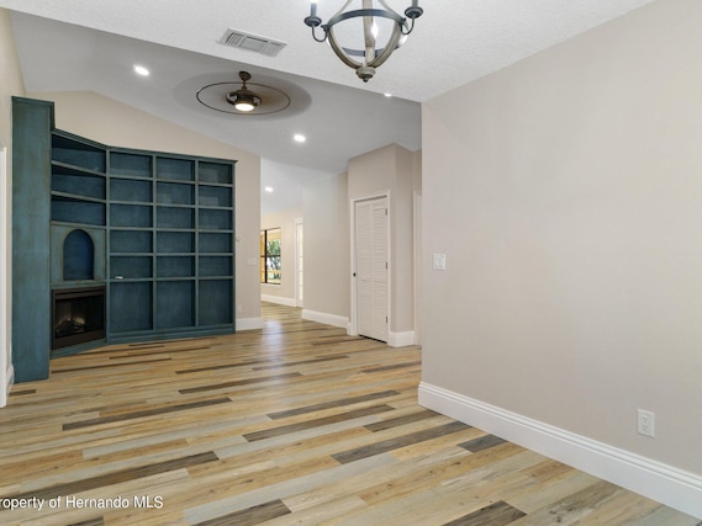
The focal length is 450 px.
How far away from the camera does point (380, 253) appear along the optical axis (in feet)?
20.8

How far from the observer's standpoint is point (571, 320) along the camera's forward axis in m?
2.65

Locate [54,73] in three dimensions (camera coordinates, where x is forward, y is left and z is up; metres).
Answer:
(5.27, 3.57, 2.29)

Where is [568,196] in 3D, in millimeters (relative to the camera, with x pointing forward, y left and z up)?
(2657, -1255, 387)

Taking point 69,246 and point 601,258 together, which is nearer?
point 601,258

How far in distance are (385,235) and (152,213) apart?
3389 millimetres

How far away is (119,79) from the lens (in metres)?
5.51

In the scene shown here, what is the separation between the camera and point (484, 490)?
230cm

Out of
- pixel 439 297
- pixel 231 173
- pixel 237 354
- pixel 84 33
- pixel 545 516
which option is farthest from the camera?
pixel 231 173

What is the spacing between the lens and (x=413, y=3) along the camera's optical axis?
59.7 inches

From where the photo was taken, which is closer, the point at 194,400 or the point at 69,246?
the point at 194,400

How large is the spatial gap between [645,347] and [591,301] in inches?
13.7

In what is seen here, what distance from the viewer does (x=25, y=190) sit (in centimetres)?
403

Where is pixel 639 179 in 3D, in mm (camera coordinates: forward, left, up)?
(2345, -1464, 427)

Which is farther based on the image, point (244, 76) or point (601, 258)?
point (244, 76)

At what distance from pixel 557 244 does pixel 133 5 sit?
265 centimetres

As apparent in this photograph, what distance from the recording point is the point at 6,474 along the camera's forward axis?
2.34 metres

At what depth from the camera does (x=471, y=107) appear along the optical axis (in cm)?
323

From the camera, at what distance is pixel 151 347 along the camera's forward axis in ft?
19.0

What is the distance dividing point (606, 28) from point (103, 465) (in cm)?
367

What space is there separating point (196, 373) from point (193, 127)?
13.1ft

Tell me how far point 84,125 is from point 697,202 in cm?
667

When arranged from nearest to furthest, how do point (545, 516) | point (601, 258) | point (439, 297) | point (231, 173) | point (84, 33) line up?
point (545, 516)
point (601, 258)
point (439, 297)
point (84, 33)
point (231, 173)
